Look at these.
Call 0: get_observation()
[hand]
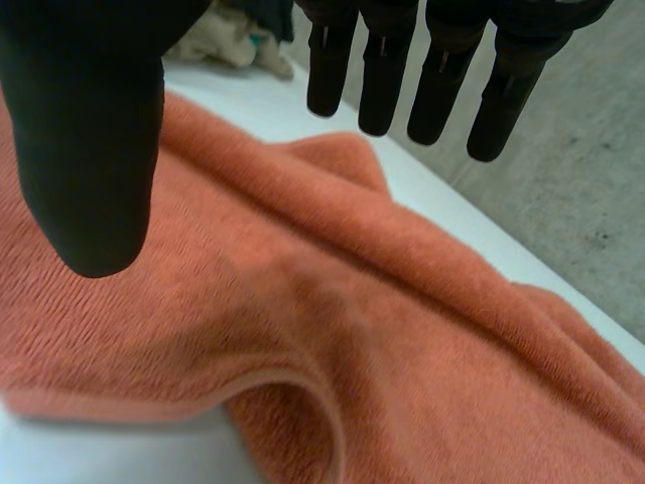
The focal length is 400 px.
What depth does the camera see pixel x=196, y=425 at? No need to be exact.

Approximately 165 millimeters

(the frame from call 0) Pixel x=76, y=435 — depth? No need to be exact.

Approximately 146 millimeters

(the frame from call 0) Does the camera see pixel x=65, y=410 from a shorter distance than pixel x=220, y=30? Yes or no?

Yes

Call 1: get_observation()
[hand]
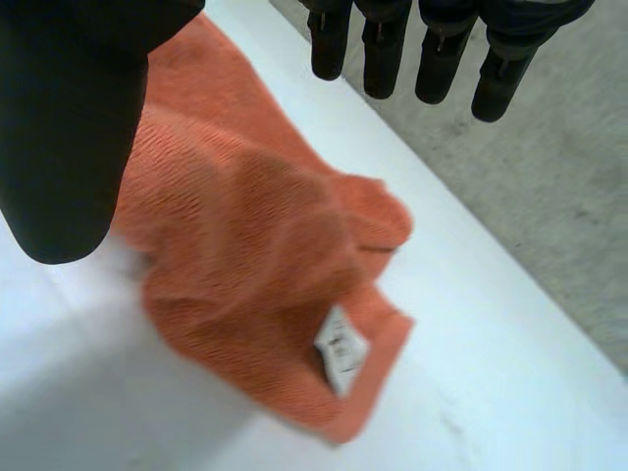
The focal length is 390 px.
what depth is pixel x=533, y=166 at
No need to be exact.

Approximately 496 millimeters

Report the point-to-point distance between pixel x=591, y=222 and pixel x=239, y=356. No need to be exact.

Approximately 485 millimeters

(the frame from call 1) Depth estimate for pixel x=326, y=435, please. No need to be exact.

Approximately 190 millimeters

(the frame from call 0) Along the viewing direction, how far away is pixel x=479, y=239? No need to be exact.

Approximately 537 millimeters

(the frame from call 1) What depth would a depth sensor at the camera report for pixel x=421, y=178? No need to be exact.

Approximately 527 millimeters

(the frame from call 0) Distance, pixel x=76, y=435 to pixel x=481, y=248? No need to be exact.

Approximately 489 millimeters

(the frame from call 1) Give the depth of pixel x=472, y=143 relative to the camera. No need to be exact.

Approximately 540 millimeters

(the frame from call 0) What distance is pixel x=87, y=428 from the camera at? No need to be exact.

Approximately 149 millimeters

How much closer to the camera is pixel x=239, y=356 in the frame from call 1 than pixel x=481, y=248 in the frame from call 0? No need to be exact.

341 millimeters

